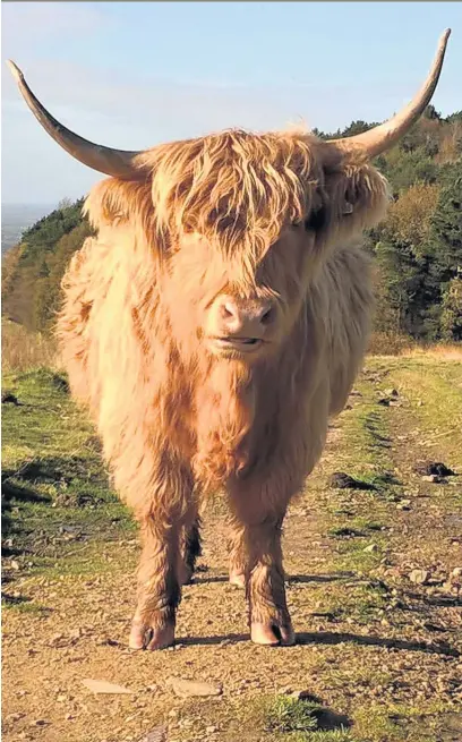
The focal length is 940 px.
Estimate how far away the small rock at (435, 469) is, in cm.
646.9
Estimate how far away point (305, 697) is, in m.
3.000
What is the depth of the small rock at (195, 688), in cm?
311.3
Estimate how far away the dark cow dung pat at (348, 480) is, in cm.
596.7
